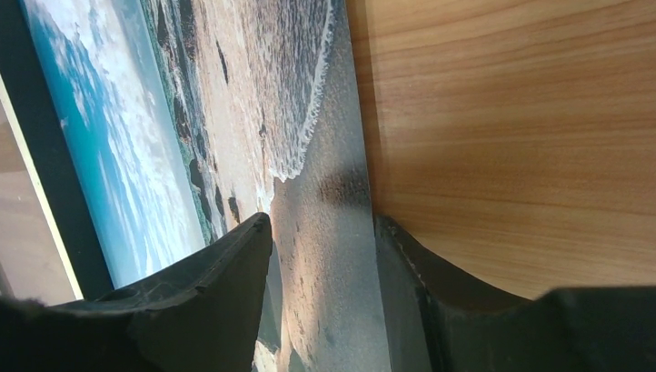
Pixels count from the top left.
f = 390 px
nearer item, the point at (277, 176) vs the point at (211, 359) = point at (211, 359)
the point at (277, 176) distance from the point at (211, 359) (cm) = 9.5
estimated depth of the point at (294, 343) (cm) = 20.5
